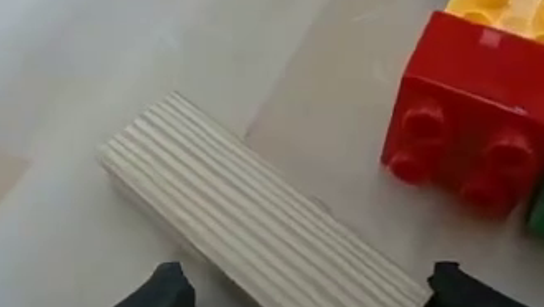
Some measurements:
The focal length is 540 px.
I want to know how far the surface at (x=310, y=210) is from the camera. About 108 mm from the camera.
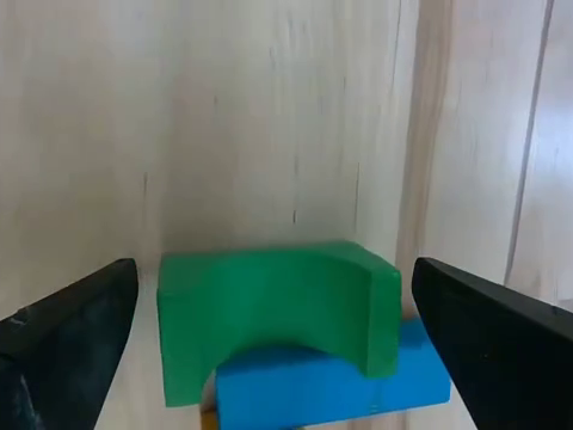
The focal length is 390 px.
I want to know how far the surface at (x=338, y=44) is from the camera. About 112 mm from the camera.
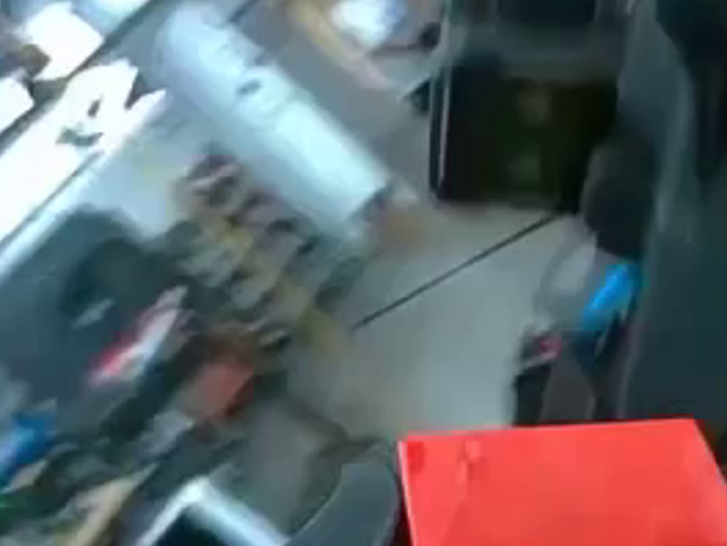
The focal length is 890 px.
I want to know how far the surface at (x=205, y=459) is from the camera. About 3658 mm from the camera.
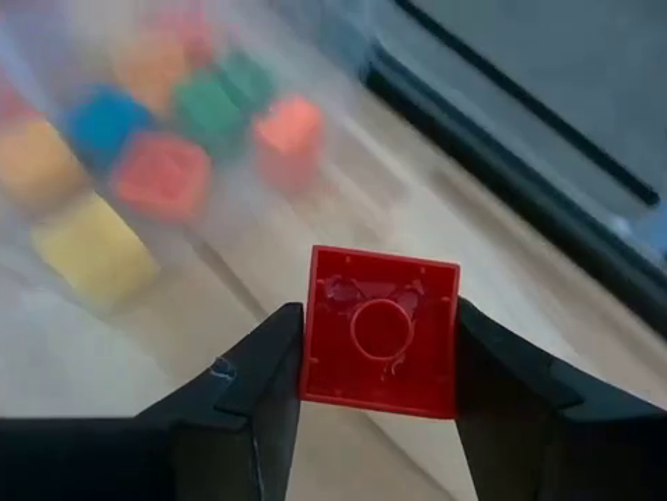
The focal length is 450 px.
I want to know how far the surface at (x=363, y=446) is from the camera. About 190 mm from the camera.
